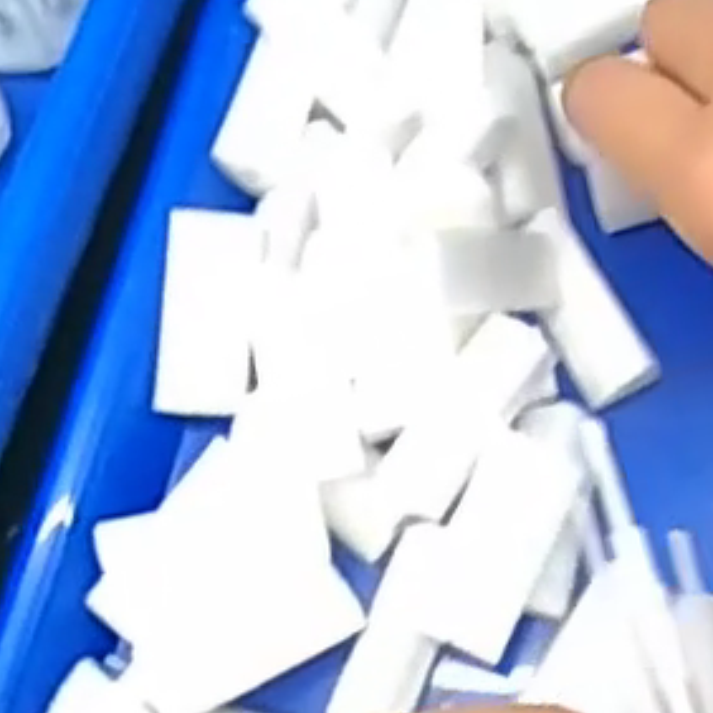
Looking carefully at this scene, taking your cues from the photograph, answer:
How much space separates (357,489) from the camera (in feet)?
1.028

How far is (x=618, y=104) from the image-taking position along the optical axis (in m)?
0.280

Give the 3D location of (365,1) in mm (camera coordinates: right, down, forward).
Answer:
(2, -87, 349)

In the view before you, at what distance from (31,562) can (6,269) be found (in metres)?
0.066

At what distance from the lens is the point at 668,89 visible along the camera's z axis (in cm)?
27.3

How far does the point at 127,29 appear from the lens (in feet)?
1.111

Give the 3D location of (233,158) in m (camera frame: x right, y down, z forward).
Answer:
(-0.029, -0.047, 0.342)

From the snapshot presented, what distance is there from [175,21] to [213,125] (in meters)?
0.030

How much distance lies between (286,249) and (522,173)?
0.191 ft

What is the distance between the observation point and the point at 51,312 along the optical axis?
0.331m

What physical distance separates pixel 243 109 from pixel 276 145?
0.45 inches

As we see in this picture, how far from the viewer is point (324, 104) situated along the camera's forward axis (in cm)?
34.3

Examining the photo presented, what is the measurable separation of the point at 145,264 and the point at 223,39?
59 millimetres

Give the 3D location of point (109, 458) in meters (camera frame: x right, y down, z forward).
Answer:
(-0.054, 0.022, 0.324)

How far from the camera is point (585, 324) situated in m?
0.326

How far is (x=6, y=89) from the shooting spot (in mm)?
348

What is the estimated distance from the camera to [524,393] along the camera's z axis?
0.313 metres

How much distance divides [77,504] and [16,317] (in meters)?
0.045
